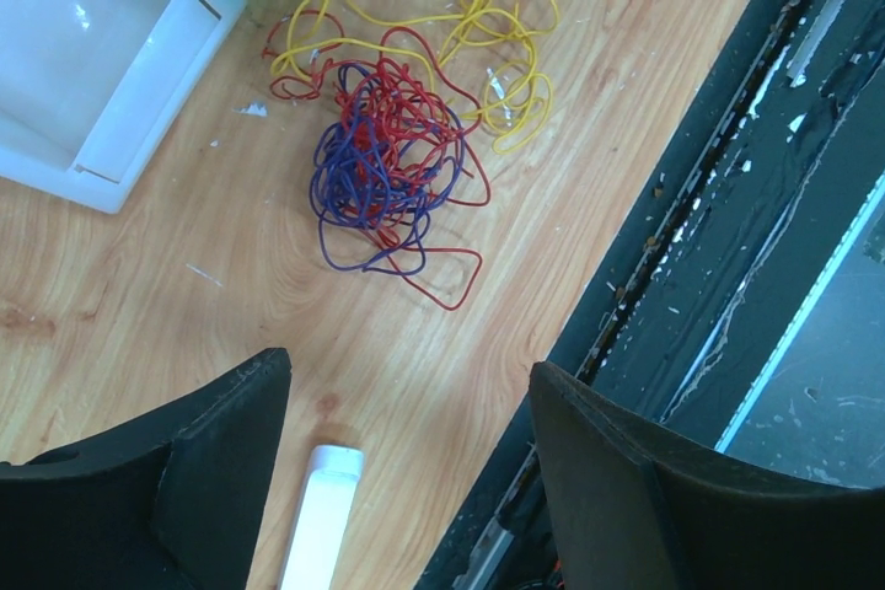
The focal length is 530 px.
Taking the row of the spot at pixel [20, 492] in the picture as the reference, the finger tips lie above it.
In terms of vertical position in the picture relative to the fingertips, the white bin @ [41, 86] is further up.
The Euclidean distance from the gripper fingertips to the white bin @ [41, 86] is 24.5 cm.
